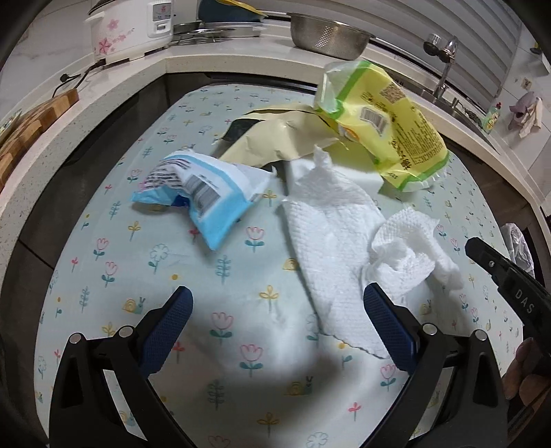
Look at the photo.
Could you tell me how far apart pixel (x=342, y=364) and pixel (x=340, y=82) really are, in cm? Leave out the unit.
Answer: 23.0
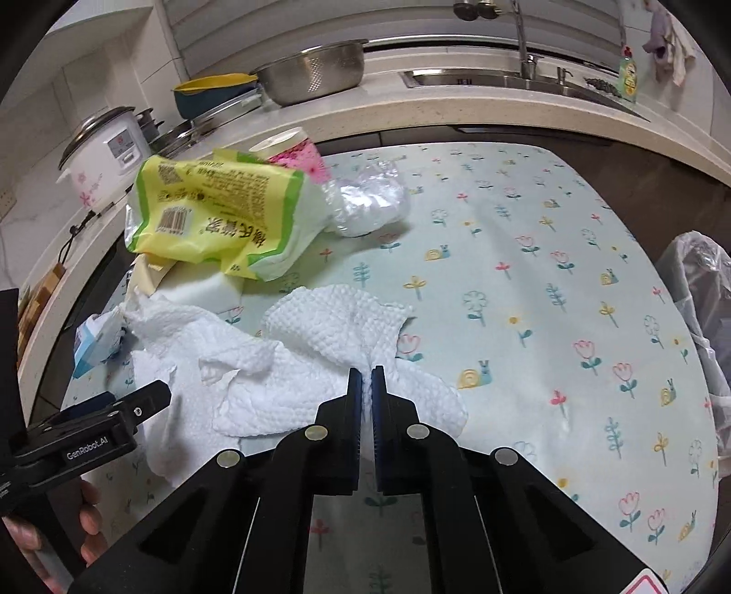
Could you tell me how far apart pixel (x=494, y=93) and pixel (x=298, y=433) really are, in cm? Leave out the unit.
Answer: 46.6
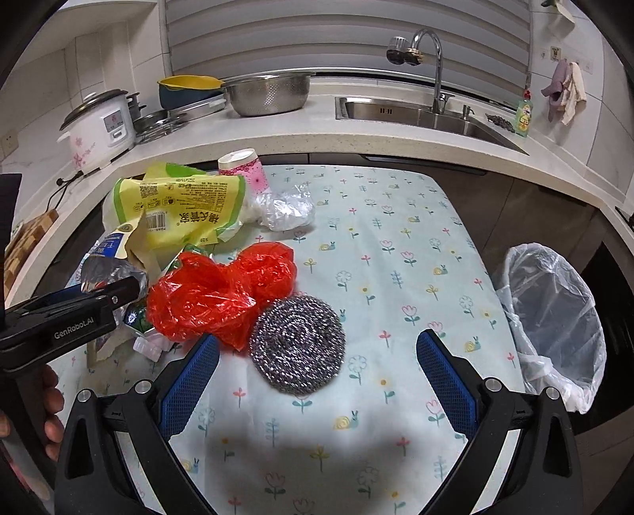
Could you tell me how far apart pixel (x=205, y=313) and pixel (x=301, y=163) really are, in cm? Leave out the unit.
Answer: 39.9
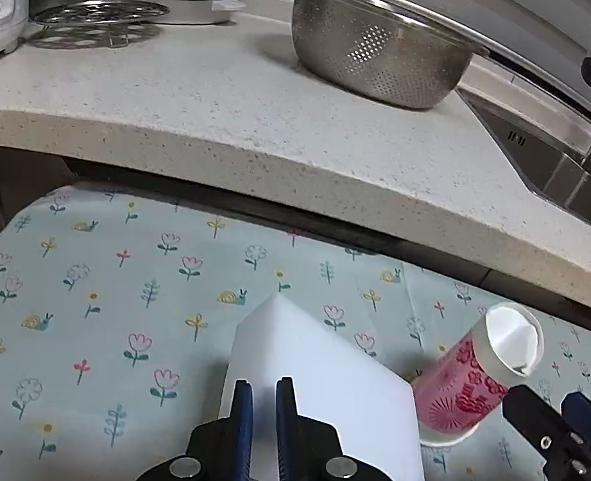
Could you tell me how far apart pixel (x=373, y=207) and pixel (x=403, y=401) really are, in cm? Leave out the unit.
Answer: 16.2
